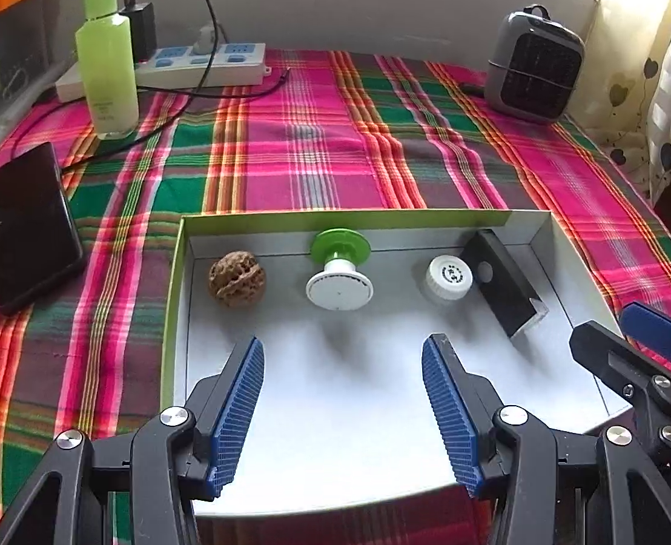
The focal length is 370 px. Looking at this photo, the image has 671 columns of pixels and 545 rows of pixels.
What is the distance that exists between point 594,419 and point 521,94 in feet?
1.19

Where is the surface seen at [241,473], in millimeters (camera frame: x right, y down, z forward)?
(-42, 90, 146)

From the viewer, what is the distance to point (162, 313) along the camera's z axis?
7.46 inches

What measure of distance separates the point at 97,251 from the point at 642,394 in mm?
290

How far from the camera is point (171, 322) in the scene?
156 millimetres

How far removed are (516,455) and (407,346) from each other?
0.429 feet

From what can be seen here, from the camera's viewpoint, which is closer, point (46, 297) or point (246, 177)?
point (46, 297)

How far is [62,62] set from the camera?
405 millimetres

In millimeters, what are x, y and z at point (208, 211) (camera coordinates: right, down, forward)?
(-85, -40, 237)

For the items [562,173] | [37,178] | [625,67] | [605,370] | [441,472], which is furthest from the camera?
[625,67]

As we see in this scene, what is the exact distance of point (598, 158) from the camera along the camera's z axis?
0.38 meters

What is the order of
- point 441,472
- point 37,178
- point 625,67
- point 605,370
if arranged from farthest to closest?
point 625,67 → point 37,178 → point 441,472 → point 605,370

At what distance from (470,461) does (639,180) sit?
29.60 inches

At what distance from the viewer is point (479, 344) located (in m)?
0.20

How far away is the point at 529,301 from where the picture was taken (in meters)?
0.19

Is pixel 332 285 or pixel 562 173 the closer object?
pixel 332 285

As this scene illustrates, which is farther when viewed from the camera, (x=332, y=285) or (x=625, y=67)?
(x=625, y=67)

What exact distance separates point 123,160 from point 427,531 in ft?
1.07

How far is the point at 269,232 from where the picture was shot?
0.670ft

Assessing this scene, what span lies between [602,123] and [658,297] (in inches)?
20.14

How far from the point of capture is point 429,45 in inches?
20.40

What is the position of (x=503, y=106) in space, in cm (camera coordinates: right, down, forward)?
(20.3, -19.8, 38.5)

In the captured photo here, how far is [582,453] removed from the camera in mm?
65
